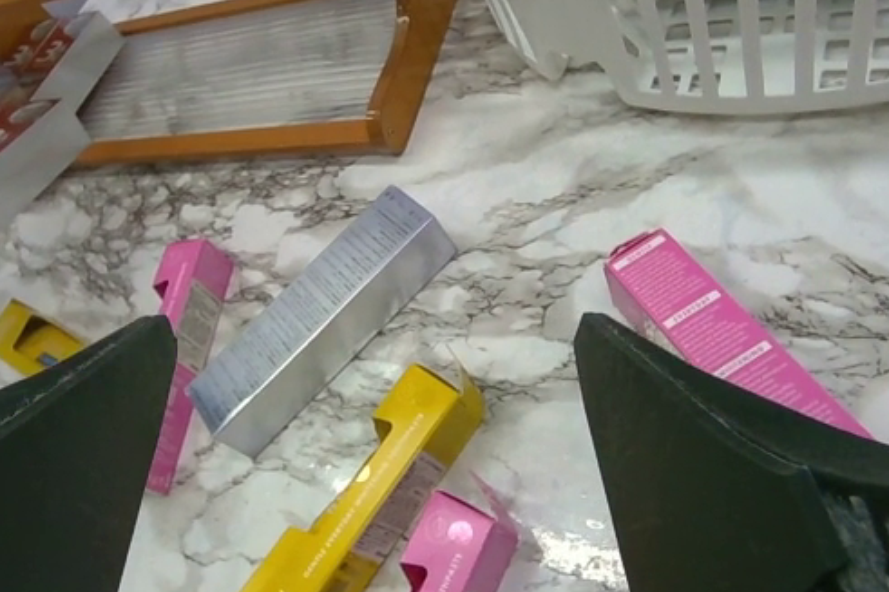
- left/right distance from the fingertips to the long pink carton located at (460, 547)
Give it in cm. Leave out the unit. Positive means right.
= 3.1
- How much does the wrist need to advance for the fingertips to be even with the long pink carton located at (460, 547)? Give it in cm. Leave out the unit.
= 0.9
